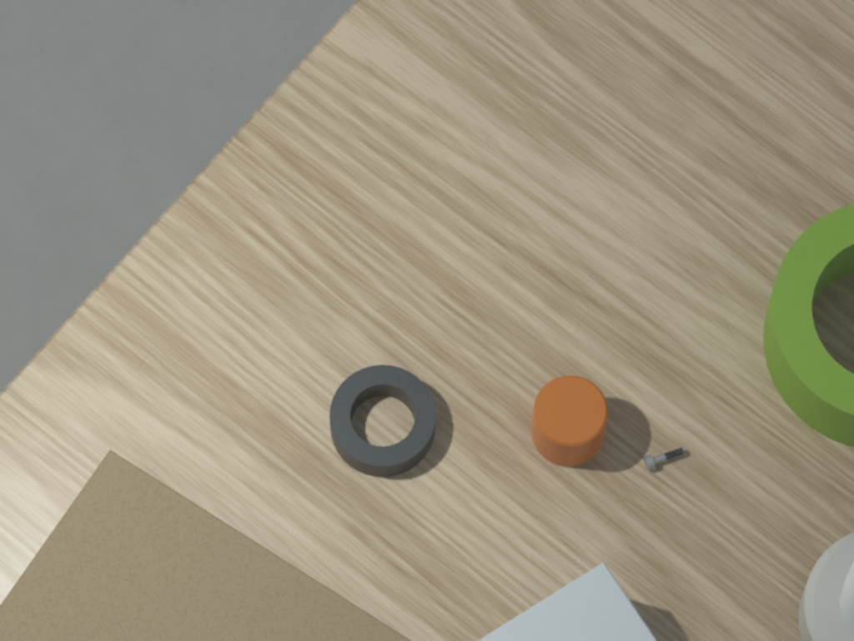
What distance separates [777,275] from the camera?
1.853 m

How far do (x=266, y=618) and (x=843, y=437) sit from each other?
0.300m

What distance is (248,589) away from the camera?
1820 mm

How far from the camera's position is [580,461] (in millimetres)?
1865

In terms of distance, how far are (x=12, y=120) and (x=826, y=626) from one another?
1.168 m

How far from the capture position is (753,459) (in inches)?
73.71

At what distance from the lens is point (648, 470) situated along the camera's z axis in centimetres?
186.7

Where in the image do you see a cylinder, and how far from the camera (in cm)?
(569, 421), 184.0 cm

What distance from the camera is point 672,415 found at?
6.166ft

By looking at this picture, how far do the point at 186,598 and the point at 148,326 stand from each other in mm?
152

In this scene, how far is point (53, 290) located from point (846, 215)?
40.73 inches

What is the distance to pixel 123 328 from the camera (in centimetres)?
189.2

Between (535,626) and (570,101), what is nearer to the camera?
(535,626)

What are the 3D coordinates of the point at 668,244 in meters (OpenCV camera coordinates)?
(0.122, -0.038, 1.908)

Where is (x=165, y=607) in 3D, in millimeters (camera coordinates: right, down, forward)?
(-126, 138, 1817)

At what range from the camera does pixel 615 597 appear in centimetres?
179.4
